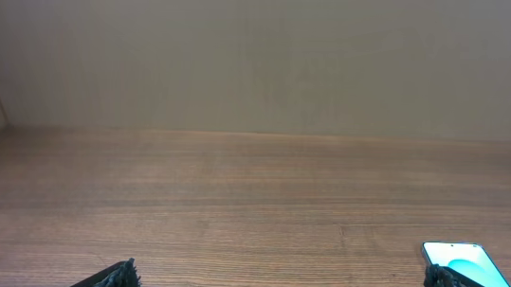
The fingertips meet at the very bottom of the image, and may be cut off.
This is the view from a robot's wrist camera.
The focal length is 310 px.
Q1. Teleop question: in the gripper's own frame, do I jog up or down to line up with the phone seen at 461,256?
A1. down

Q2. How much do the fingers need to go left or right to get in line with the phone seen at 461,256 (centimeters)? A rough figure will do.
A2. right 19 cm

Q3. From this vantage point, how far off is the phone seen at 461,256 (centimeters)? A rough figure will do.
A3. about 34 cm

